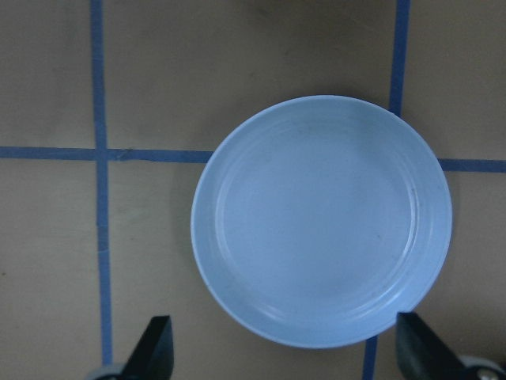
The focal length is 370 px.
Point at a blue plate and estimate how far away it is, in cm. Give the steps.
Pixel: (322, 209)
Endpoints: (191, 222), (451, 222)
Apparent size = 451 - 191 = 260 px
Actual size ≈ 20.2 cm
Depth = focal length · actual size / apparent size = 370 · 20.2 / 260 = 28.7 cm
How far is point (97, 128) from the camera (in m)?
0.305
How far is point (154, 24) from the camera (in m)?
0.290
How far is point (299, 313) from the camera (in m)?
0.313
